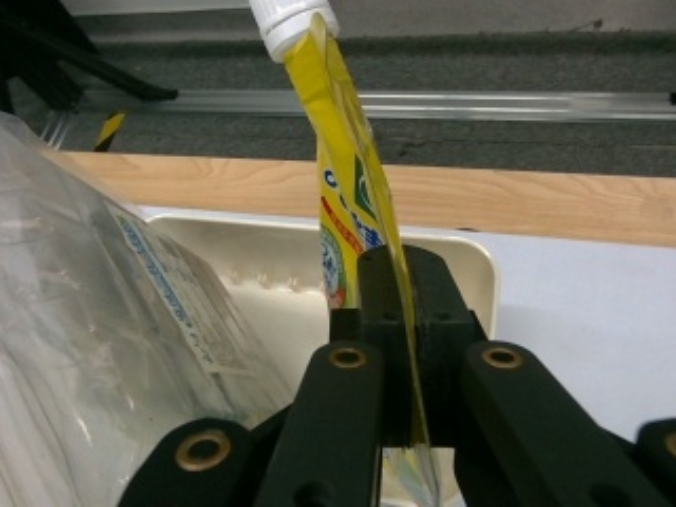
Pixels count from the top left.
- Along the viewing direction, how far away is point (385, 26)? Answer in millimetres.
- 1336 millimetres
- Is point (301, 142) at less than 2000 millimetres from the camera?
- yes
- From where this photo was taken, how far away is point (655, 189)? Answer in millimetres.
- 358 millimetres
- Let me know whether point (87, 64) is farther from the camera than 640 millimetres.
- yes
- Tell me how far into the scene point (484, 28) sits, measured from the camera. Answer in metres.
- 1.253 metres
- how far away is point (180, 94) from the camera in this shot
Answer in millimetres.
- 1409 millimetres
